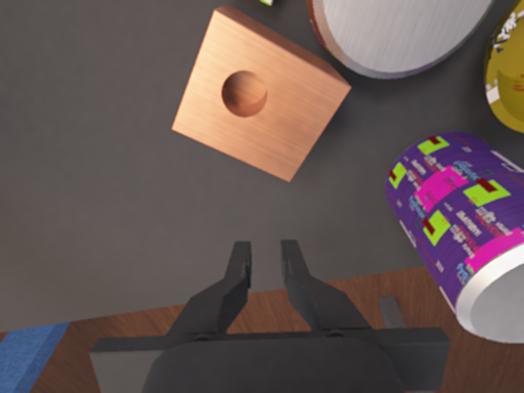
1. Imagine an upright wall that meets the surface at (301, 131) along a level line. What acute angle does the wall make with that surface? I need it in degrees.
90°
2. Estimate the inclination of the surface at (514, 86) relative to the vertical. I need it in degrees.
32°
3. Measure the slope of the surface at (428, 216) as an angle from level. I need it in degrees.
90°
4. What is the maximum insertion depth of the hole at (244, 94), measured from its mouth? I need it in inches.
0.8 inches
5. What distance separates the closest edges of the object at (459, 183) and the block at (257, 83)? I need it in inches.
3.0 inches
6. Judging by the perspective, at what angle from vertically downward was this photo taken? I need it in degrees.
34°
